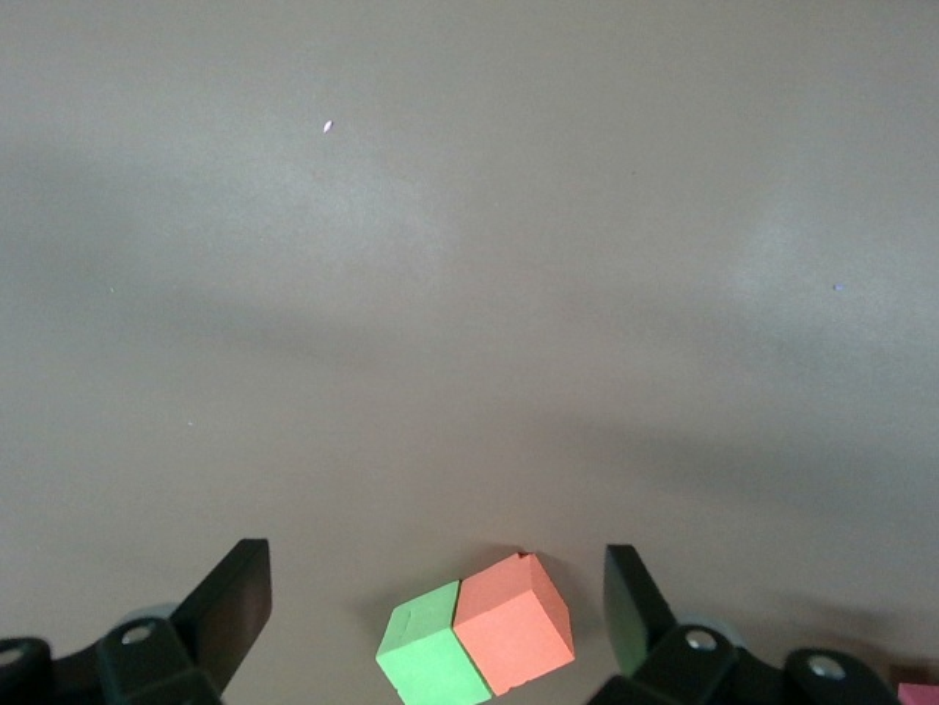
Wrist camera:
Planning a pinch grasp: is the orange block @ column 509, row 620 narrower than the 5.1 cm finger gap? No.
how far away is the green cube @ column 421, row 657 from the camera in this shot ~38.8 cm.
